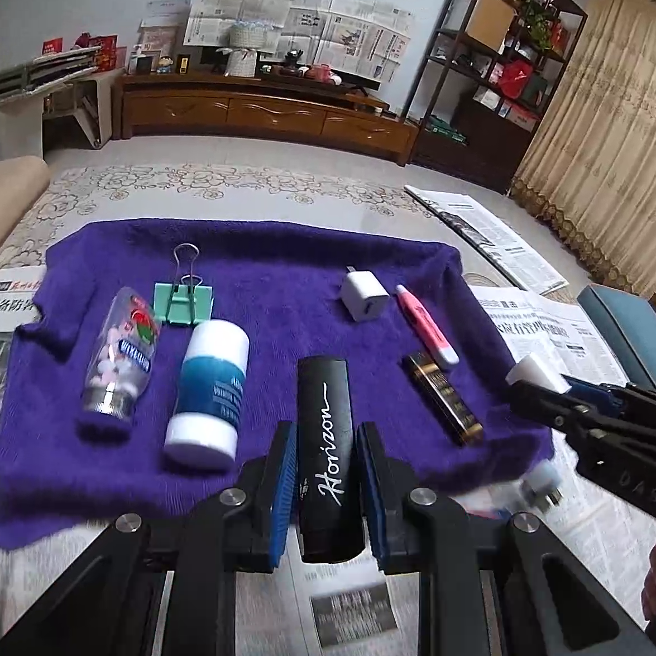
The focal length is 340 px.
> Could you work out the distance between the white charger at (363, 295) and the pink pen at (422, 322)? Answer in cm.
roughly 5.7 centimeters
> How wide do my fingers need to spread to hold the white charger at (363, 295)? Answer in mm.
Looks like 32 millimeters.
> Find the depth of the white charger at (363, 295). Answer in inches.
Looks like 9.7 inches.
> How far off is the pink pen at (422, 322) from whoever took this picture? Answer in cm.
26.7 centimeters.
